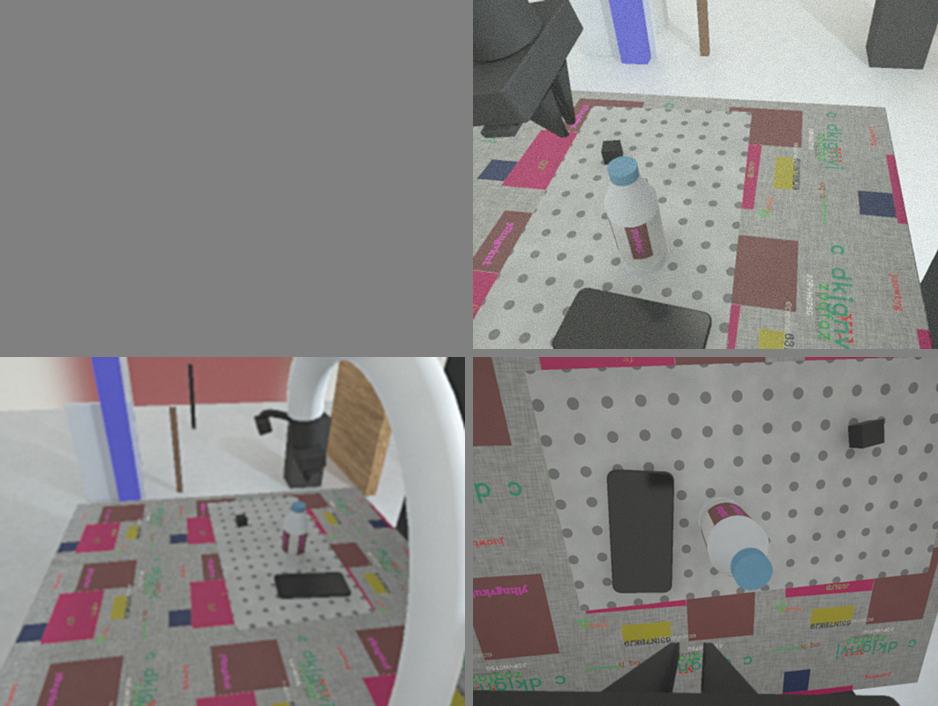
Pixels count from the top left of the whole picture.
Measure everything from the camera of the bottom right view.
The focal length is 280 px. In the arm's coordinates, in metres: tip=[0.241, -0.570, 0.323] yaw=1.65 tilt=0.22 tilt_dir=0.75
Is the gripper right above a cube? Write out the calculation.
Cube: pixel (865, 433)
Going straight down, the gripper lands at: (678, 513)
Error right in the picture ~ 0.212 m
Error up in the picture ~ 0.090 m
Picture right, in the arm's axes = (cos(yaw), sin(yaw)) = (cos(1.65), sin(1.65)) = (-0.079, 0.997)
Picture up, in the arm's axes = (-sin(yaw), cos(yaw)) = (-0.997, -0.079)
Move = error right * picture right + error up * picture up = 0.212 * (-0.079, 0.997) + 0.090 * (-0.997, -0.079) = (-0.106, 0.204) m
New position = tip + move = (0.241, -0.570) + (-0.106, 0.204) = (0.135, -0.366) m
Length of the move = sqrt((-0.106)**2 + 0.204**2) = 0.230 m
Lined up (within 0.02 m)? 0.230 >= 0.02, so no
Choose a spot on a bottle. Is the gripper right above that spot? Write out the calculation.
Bottle: pixel (736, 543)
Going straight down, the gripper lands at: (678, 513)
Error right in the picture ~ 0.043 m
Error up in the picture ~ 0.005 m (measured in the arm's xy plane; from this camera angle, the point appears below the landing spot)
Picture right, in the arm's axes = (cos(yaw), sin(yaw)) = (cos(1.65), sin(1.65)) = (-0.079, 0.997)
Picture up, in the arm's axes = (-sin(yaw), cos(yaw)) = (-0.997, -0.079)
Move = error right * picture right + error up * picture up = 0.043 * (-0.079, 0.997) + 0.005 * (-0.997, -0.079) = (-0.008, 0.042) m
New position = tip + move = (0.241, -0.570) + (-0.008, 0.042) = (0.233, -0.528) m
Length of the move = sqrt((-0.008)**2 + 0.042**2) = 0.043 m
Lined up (within 0.02 m)? 0.043 >= 0.02, so no
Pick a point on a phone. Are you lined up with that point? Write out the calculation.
Phone: pixel (641, 530)
Going straight down, the gripper lands at: (678, 513)
Error right in the picture ~ -0.047 m
Error up in the picture ~ -0.018 m
Picture right, in the arm's axes = (cos(yaw), sin(yaw)) = (cos(1.65), sin(1.65)) = (-0.079, 0.997)
Picture up, in the arm's axes = (-sin(yaw), cos(yaw)) = (-0.997, -0.079)
Move = error right * picture right + error up * picture up = -0.047 * (-0.079, 0.997) + (-0.018) * (-0.997, -0.079) = (0.022, -0.045) m
New position = tip + move = (0.241, -0.570) + (0.022, -0.045) = (0.263, -0.615) m
Length of the move = sqrt(0.022**2 + (-0.045)**2) = 0.050 m
Lined up (within 0.02 m)? 0.050 >= 0.02, so no
